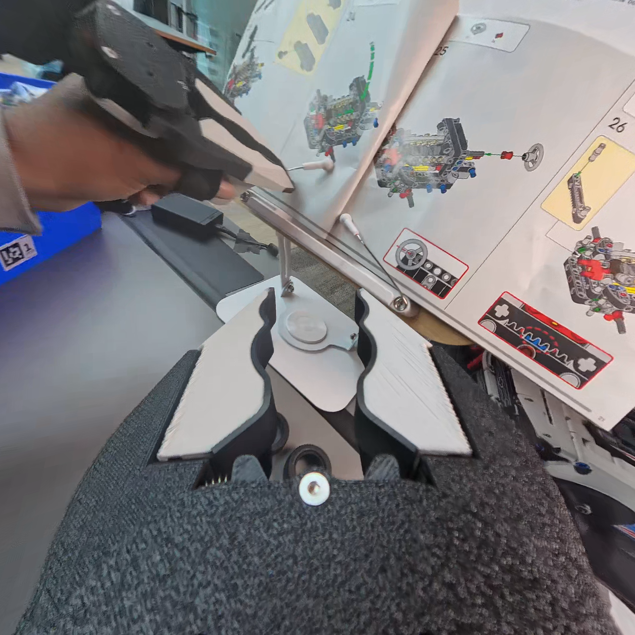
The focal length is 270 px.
If I'm looking through this camera, how far away is the surface at <169, 91>?
A. 15.8cm
B. 25.0cm
A

In this picture, how far from the camera is the surface at <168, 267>?
A. 40.3cm
B. 72.1cm
A

Estimate the real-world distance between the surface at <575, 352> and the surface at <568, 33>.
A. 20.9cm
B. 9.5cm
A

What distance is the surface at <575, 352> from the camera at?
A. 40.7cm
B. 18.7cm
B

how far away is the surface at <469, 278> from the camera in this shot
A. 20.3cm
B. 31.2cm
A

depth of the surface at <372, 214>
A. 10.9cm
B. 22.7cm
B

What's the camera depth reading for the surface at <568, 33>?
A. 6.8cm
B. 17.2cm
C. 10.8cm
B

How far apart are the surface at <364, 237> and the surface at <169, 91> in real space, point to point?
A. 16.2cm
B. 25.2cm
A

